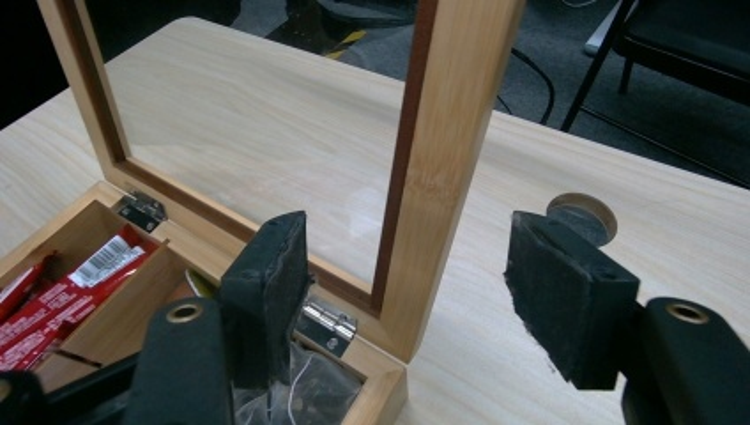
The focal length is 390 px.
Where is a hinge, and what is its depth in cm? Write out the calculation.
Position in the image: (138, 208)
Edge pixels: (134, 223), (150, 198)
Span in the image = sqrt((150 - 134)^2 + (223 - 198)^2) = 30 px
Actual span ≈ 1.8 cm
Distance from the camera = focal length * actual span / span in the image = 390 * 1.8 / 30 = 23.4 cm
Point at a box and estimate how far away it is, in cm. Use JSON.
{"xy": [204, 234], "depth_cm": 21.2}
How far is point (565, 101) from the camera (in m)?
1.256
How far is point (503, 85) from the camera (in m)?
1.326
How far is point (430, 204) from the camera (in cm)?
12.3
